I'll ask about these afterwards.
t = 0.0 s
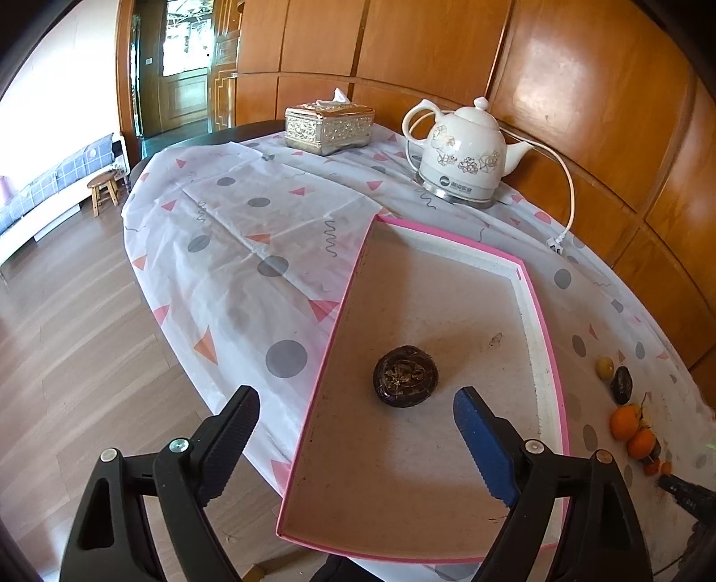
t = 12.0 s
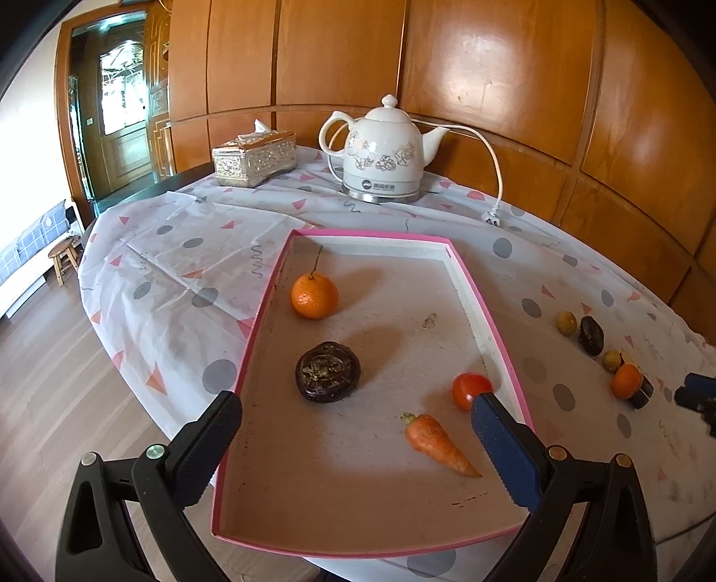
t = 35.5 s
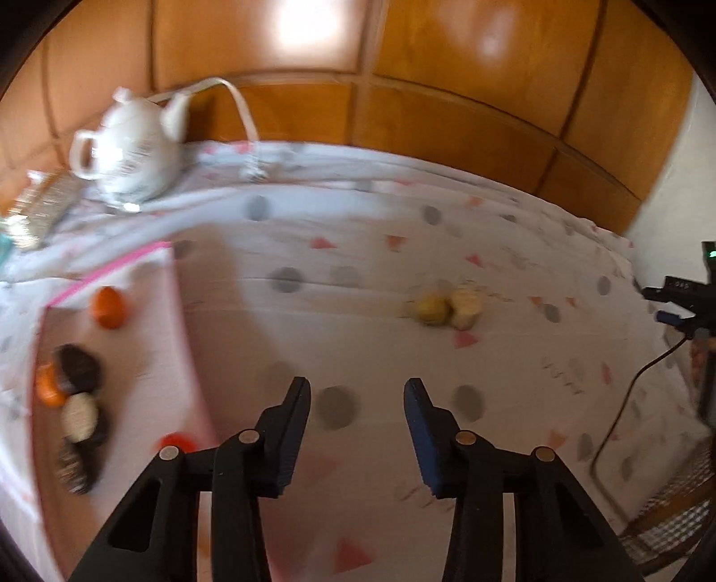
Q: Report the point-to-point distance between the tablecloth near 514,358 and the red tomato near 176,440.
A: 28.4 centimeters
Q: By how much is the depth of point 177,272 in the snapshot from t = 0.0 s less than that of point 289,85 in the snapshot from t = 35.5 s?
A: 6.9 centimeters
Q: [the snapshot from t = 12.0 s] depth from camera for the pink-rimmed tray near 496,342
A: 20.0 centimeters
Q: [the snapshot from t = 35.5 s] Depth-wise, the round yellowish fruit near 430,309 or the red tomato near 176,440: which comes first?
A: The red tomato
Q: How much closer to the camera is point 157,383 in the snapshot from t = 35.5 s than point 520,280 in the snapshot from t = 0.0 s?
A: 11.2 centimeters
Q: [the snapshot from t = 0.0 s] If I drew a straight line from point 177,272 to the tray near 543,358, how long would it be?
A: 37.4 centimeters
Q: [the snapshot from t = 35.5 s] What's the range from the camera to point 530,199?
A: 44.0 centimeters
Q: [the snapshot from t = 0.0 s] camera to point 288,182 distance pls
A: 38.7 centimeters
